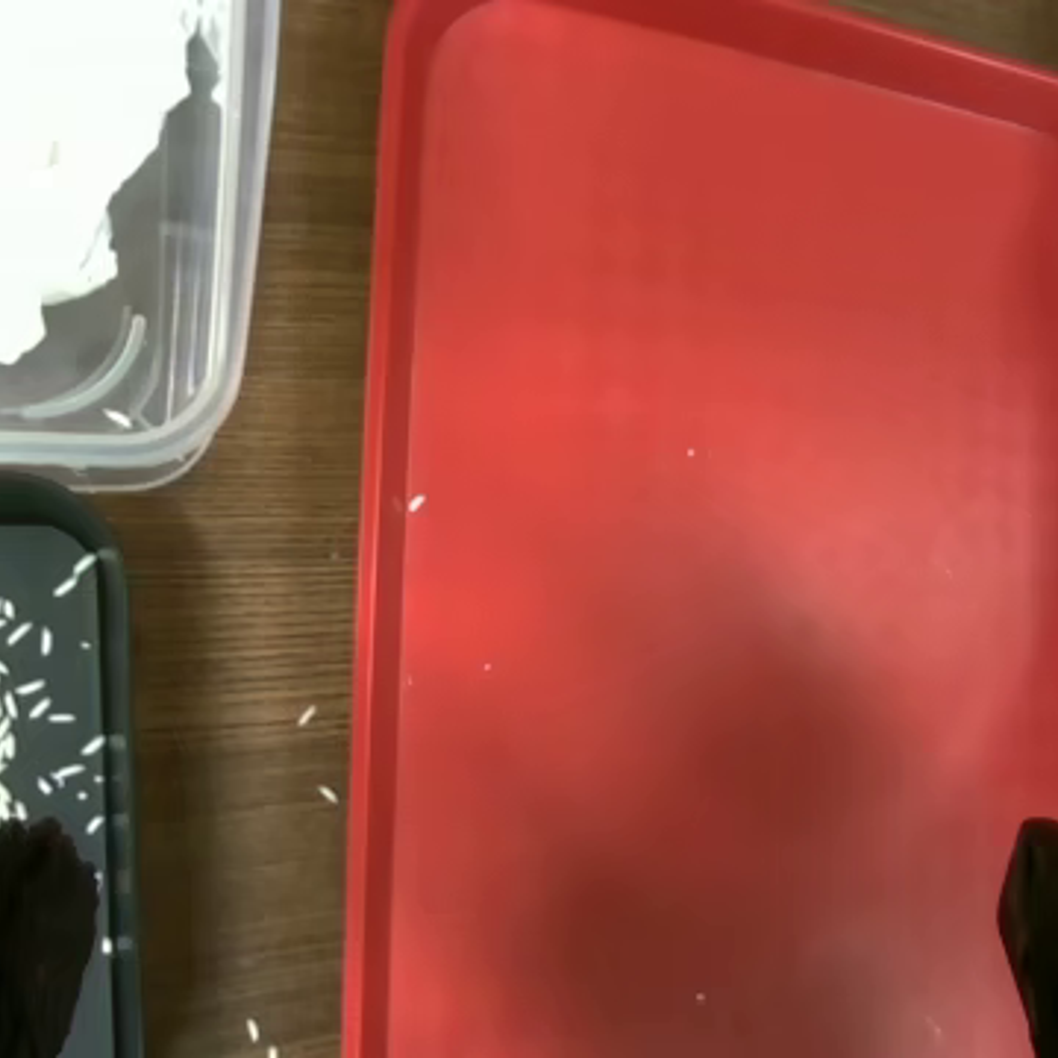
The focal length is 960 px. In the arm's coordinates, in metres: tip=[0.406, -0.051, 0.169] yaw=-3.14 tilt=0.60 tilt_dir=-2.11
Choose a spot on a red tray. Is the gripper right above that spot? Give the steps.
Red tray: at (765, 454)
Where the gripper would land: (327, 682)
Gap right in the image ~ 0.140 m
Gap up in the image ~ 0.072 m
Image right, in the arm's axes = (cos(yaw), sin(yaw)) = (cos(-3.14), sin(-3.14)) = (-1.000, -0.002)
Image up, in the arm's axes = (-sin(yaw), cos(yaw)) = (0.002, -1.000)
Move = gap right * image right + gap up * image up = 0.140 * (-1.000, -0.002) + 0.072 * (0.002, -1.000) = (-0.140, -0.072) m
Goal = tip + move = (0.406, -0.051) + (-0.140, -0.072) = (0.266, -0.123) m
Length of the move = sqrt((-0.140)**2 + (-0.072)**2) = 0.157 m
Lined up (within 0.02 m)? 0.157 >= 0.02, so no
